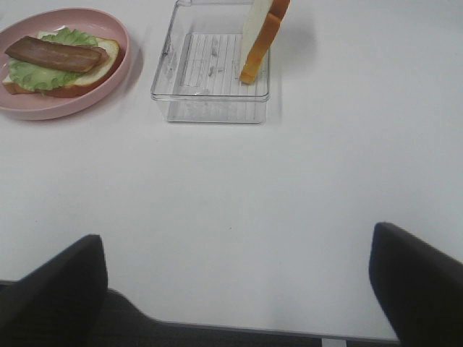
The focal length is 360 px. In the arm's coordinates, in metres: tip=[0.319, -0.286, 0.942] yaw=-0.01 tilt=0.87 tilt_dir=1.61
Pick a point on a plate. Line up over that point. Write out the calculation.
Plate: at (22, 106)
Spot straight below the gripper: (240, 318)
Error right in the image ≈ -0.264 m
Error up in the image ≈ 0.245 m
Image right, in the arm's axes = (cos(yaw), sin(yaw)) = (cos(-0.01), sin(-0.01)) = (1.000, -0.010)
Image up, in the arm's axes = (-sin(yaw), cos(yaw)) = (0.010, 1.000)
Move = error right * image right + error up * image up = -0.264 * (1.000, -0.010) + 0.245 * (0.010, 1.000) = (-0.262, 0.248) m
New position = tip + move = (0.319, -0.286) + (-0.262, 0.248) = (0.057, -0.038) m
Length of the move = sqrt((-0.262)^2 + 0.248^2) = 0.361 m
Already lined up (within 0.02 m)? 0.361 >= 0.02, so no
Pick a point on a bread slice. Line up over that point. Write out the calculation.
Bread slice: at (261, 28)
Spot straight below the gripper: (240, 318)
Error right in the image ≈ 0.028 m
Error up in the image ≈ 0.281 m
Image right, in the arm's axes = (cos(yaw), sin(yaw)) = (cos(-0.01), sin(-0.01)) = (1.000, -0.010)
Image up, in the arm's axes = (-sin(yaw), cos(yaw)) = (0.010, 1.000)
Move = error right * image right + error up * image up = 0.028 * (1.000, -0.010) + 0.281 * (0.010, 1.000) = (0.031, 0.281) m
New position = tip + move = (0.319, -0.286) + (0.031, 0.281) = (0.350, -0.005) m
Length of the move = sqrt(0.031^2 + 0.281^2) = 0.283 m
Already lined up (within 0.02 m)? 0.283 >= 0.02, so no
